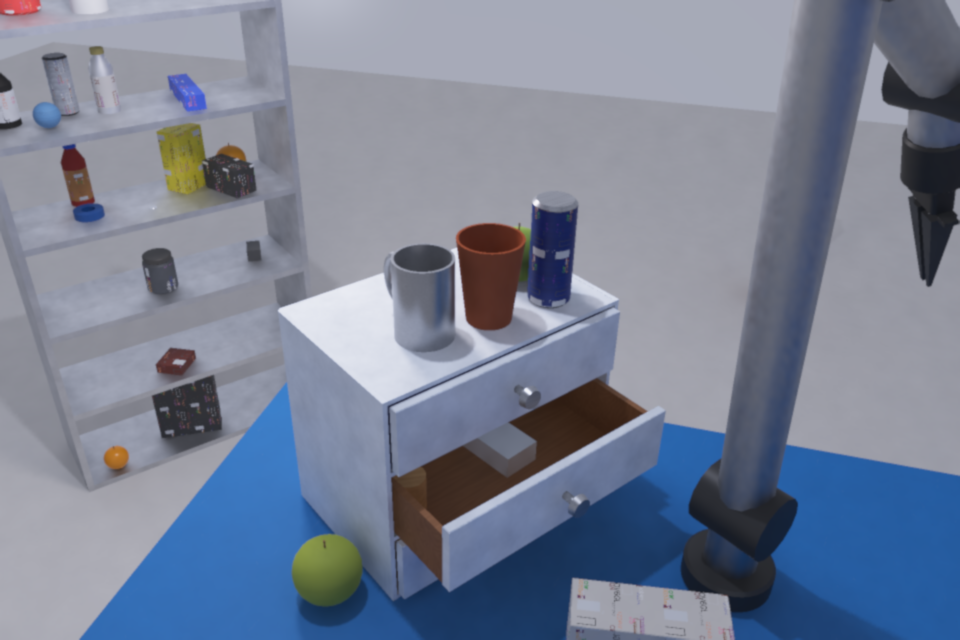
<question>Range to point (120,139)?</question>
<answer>~454.4 cm.</answer>
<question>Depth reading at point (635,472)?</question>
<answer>~104.1 cm.</answer>
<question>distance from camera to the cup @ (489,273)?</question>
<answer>~92.2 cm.</answer>
